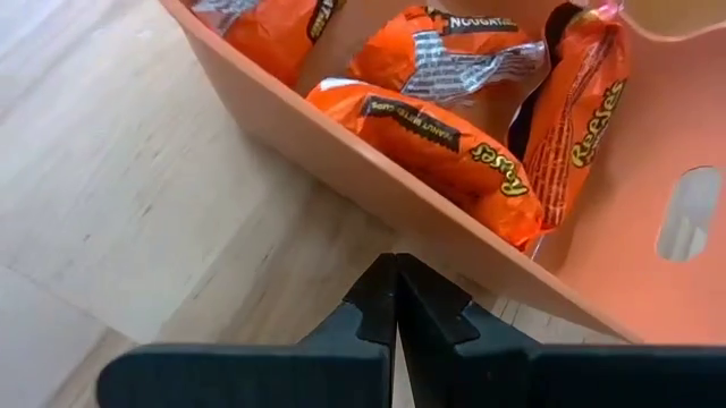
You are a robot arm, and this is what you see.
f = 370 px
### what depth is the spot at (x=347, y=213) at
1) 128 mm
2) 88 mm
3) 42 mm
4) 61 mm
1

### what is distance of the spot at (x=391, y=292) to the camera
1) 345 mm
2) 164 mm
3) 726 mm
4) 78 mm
4

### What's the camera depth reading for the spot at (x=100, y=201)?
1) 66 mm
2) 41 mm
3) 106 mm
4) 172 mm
3

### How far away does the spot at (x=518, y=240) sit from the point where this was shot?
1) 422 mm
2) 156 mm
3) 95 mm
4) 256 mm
3

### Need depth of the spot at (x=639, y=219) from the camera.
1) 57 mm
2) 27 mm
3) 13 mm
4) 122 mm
4

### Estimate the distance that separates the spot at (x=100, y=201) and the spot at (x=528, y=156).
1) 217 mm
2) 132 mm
2

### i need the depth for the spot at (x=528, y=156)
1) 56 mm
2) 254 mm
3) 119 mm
3

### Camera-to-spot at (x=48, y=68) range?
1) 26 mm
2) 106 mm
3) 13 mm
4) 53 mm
2

